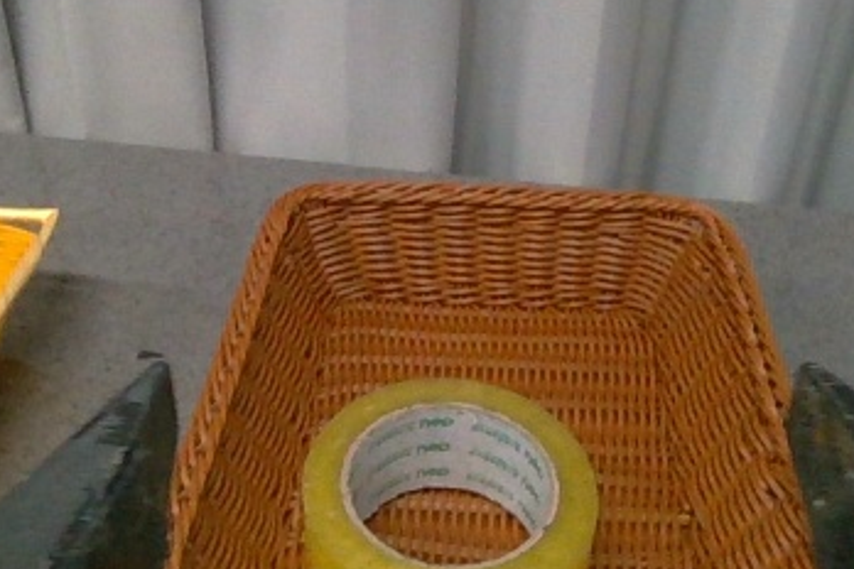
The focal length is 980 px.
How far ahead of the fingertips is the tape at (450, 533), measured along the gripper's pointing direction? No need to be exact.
8 inches
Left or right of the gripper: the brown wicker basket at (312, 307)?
Left
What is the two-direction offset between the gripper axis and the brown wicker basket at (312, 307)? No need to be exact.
Left 2 inches; down 10 inches
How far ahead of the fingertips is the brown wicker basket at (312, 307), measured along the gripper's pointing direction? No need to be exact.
13 inches
